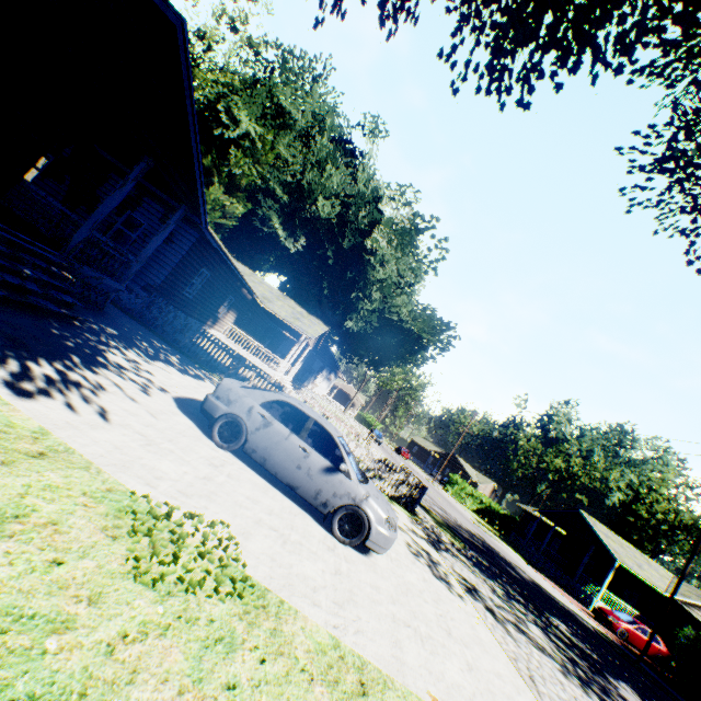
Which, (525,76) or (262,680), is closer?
(262,680)

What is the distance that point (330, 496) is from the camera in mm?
6762

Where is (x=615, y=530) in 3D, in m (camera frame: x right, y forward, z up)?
(45.80, 60.69, -31.20)

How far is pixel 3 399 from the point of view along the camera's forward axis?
399cm

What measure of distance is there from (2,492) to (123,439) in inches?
80.8

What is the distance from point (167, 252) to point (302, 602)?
1515 cm

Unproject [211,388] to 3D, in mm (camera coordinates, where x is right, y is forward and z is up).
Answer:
(-4676, 11828, -1275)

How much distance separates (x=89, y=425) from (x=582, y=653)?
15.7m

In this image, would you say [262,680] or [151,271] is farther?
[151,271]

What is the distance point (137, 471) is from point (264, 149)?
3074cm

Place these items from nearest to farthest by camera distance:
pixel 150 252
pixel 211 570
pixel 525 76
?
pixel 211 570, pixel 525 76, pixel 150 252

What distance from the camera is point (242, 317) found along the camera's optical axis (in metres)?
26.9

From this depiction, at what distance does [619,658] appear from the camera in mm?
15352

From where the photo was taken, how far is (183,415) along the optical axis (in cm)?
745

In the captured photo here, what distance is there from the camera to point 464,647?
5.96 metres

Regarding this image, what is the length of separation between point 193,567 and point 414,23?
594 inches

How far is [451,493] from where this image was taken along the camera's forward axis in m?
49.9

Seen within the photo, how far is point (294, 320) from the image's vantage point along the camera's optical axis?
2583cm

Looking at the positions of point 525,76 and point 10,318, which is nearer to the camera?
point 10,318

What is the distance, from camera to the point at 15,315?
21.2 ft

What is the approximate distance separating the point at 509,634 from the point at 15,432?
10.2 meters

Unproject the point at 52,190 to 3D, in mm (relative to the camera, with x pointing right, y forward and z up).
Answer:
(-12920, 15172, 6946)

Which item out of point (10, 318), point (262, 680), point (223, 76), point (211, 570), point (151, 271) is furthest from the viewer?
point (223, 76)
